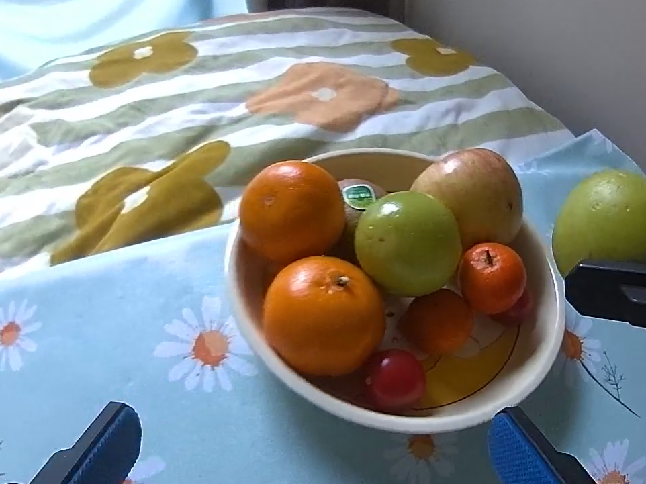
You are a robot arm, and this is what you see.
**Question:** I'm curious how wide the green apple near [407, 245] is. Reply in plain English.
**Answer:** 53 mm

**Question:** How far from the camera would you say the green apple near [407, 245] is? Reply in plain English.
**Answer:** Looks like 186 mm.

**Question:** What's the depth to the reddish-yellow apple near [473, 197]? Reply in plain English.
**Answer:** I'd say 209 mm.

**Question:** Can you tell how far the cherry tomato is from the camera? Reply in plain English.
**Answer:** Around 185 mm.

